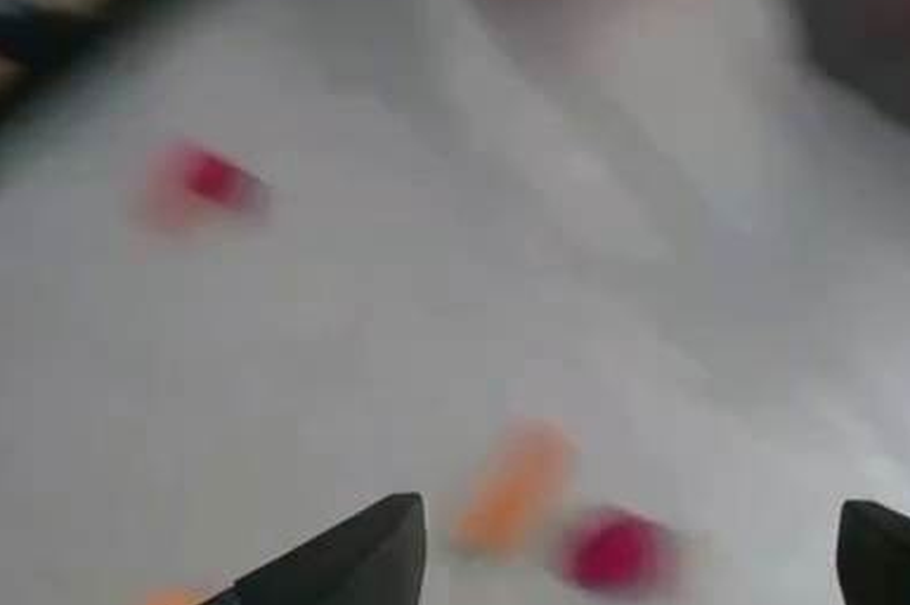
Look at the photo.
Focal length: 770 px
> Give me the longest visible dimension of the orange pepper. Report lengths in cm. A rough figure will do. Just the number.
6
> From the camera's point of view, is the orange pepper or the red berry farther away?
orange pepper
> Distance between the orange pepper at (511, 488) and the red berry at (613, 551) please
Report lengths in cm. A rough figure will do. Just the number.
6
